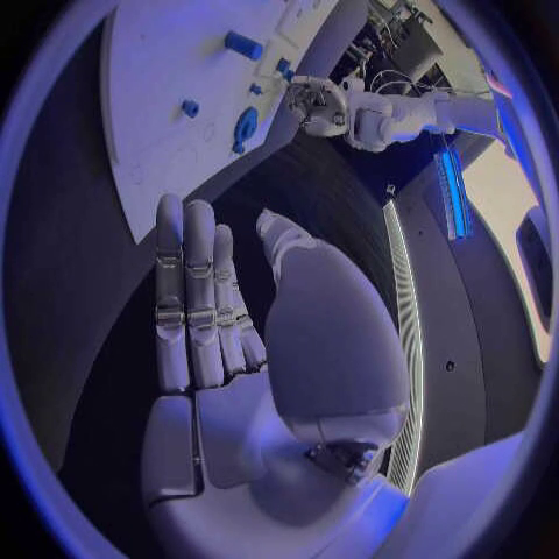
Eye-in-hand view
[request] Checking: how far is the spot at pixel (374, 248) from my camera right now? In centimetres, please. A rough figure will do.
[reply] Maybe 158 centimetres.
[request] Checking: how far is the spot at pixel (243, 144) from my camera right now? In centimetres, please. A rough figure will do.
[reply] Maybe 30 centimetres.
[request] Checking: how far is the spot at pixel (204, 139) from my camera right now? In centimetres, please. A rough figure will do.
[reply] Maybe 18 centimetres.
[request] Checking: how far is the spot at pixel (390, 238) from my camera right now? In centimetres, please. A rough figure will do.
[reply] Maybe 191 centimetres.
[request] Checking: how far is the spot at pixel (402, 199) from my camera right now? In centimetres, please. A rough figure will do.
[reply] Maybe 198 centimetres.
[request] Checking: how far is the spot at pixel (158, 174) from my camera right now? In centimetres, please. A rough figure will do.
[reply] Maybe 14 centimetres.
